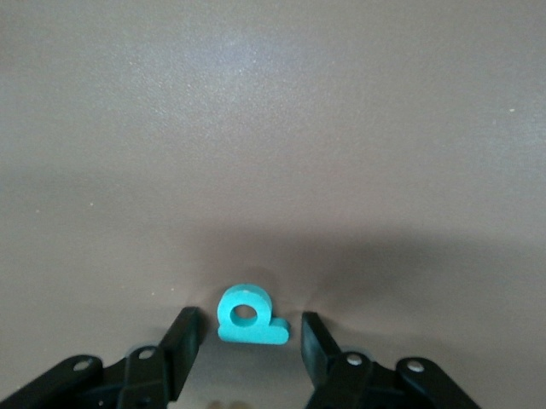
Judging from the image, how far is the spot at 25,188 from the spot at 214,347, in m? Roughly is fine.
They're about 0.12m apart.
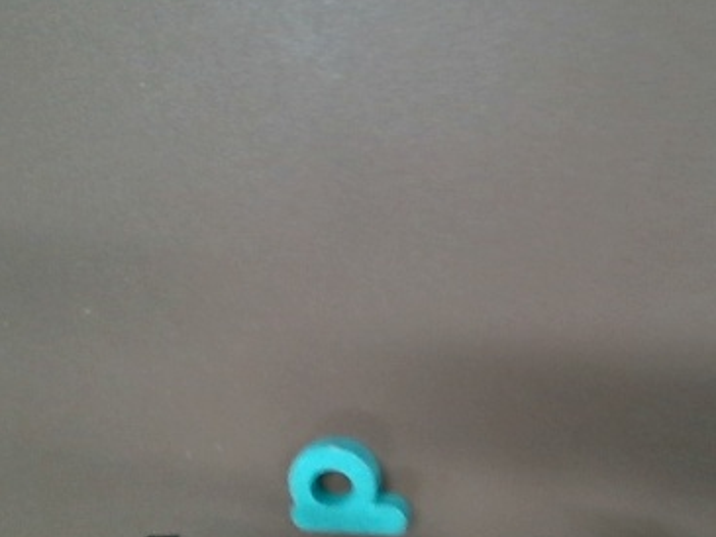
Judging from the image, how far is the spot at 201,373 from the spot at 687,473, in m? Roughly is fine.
They're about 0.14m apart.
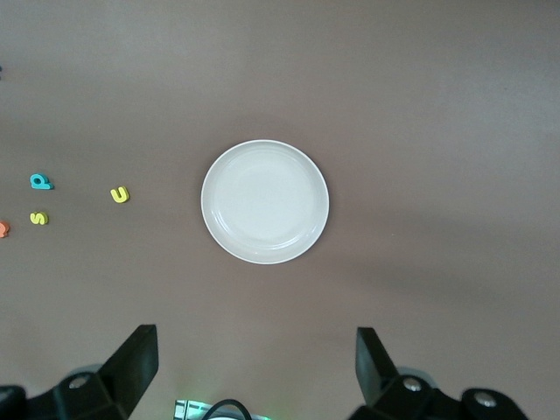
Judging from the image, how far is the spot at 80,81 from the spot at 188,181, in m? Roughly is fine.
They're about 0.22m apart.
